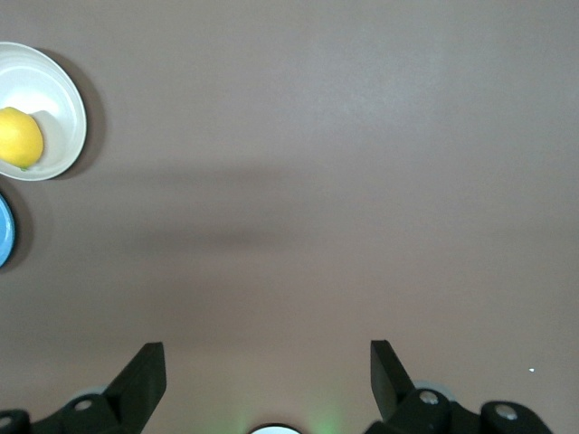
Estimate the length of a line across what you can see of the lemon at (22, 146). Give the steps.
Physical size ≈ 8.3 cm
Edge pixels: (22, 112), (22, 168)
Apparent size = 168 - 112 = 56 px
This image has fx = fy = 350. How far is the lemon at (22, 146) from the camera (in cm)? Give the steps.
Depth = focal length · physical size / apparent size = 350 · 8.3 / 56 = 51.9 cm
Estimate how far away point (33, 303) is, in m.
0.633
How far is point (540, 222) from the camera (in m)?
0.572
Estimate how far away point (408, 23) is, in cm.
50.0
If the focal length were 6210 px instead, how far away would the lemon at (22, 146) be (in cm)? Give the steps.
Depth = focal length · physical size / apparent size = 6210 · 8.3 / 56 = 920.4 cm
